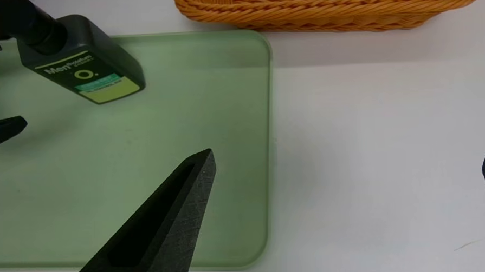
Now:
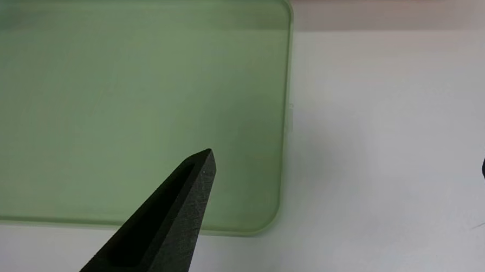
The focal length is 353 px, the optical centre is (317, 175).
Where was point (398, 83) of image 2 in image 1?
[376, 113]
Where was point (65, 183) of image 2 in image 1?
[54, 227]
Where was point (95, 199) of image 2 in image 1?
[85, 241]
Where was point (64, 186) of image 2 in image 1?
[53, 230]
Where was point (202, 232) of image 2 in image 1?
[193, 269]
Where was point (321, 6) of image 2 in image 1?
[298, 42]
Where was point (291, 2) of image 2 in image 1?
[269, 39]
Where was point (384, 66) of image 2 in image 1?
[362, 97]
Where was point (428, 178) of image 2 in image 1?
[409, 203]
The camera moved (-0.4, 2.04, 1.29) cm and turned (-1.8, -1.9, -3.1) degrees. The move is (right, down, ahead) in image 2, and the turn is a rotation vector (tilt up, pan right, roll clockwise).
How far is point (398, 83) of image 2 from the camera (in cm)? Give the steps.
In image 1: (376, 113)
Lens distortion: small
Without the rotation = (376, 113) rotated by (1.8, 1.9, 3.1) degrees = (392, 105)
Shift in y = 105 − 83 = 22 px
Pixels from centre = 105 − 175 = -70 px
Depth = (focal length × move down − pixels from centre × move ahead) ÷ shift = (353 × 2.04 − (-70) × 1.29) ÷ 22 = (720.12 − (-90.3)) ÷ 22 = 810.42 ÷ 22 = 36.8 cm
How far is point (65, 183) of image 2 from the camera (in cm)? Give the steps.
In image 1: (54, 227)
Lens distortion: small
Without the rotation = (54, 227) rotated by (1.8, 1.9, 3.1) degrees = (71, 201)
Shift in y = 201 − 183 = 18 px
Pixels from centre = 201 − 175 = 26 px
Depth = (focal length × move down − pixels from centre × move ahead) ÷ shift = (353 × 2.04 − 26 × 1.29) ÷ 18 = (720.12 − 33.54) ÷ 18 = 686.58 ÷ 18 = 38.1 cm
